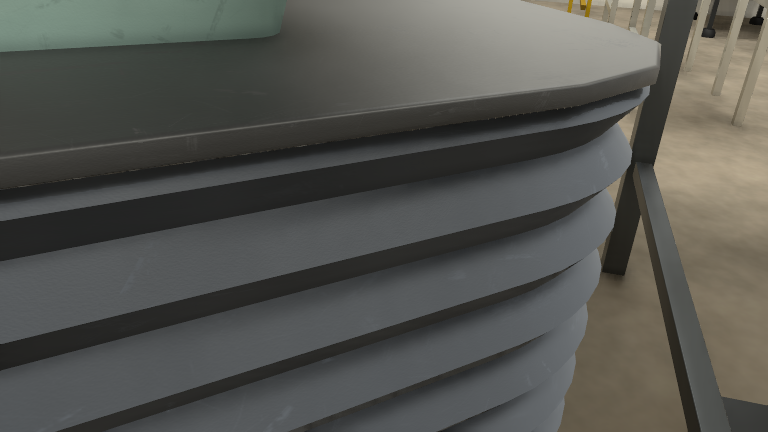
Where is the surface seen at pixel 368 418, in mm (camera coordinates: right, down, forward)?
(-6, 80, 243)

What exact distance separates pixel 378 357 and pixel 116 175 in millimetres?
120

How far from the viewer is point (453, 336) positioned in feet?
0.804

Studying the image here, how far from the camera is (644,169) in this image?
1.340 metres

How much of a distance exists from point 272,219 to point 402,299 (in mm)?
60

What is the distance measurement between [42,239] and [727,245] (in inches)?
73.13

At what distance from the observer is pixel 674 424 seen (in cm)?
111.9

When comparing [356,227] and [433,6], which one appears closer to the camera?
[356,227]

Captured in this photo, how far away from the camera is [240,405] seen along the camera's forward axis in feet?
0.671

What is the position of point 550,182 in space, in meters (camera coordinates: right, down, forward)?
(0.062, -0.013, 0.232)

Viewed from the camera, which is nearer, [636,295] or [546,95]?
[546,95]

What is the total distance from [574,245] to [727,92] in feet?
10.604

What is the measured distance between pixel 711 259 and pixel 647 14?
4.141ft

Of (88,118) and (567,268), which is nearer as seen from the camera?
(88,118)

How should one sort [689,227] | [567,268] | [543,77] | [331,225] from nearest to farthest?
[331,225] → [543,77] → [567,268] → [689,227]

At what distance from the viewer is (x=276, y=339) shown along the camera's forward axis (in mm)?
195

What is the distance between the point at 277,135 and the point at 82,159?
0.045 meters

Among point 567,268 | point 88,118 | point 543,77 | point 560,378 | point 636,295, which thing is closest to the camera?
point 88,118

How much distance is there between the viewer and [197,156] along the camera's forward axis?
0.489 ft

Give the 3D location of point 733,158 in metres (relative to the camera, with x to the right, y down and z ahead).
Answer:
(1.274, -0.210, 2.258)

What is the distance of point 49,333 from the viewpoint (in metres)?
0.152

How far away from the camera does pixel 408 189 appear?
0.667 ft

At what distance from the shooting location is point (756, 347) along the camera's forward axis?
1.318 m
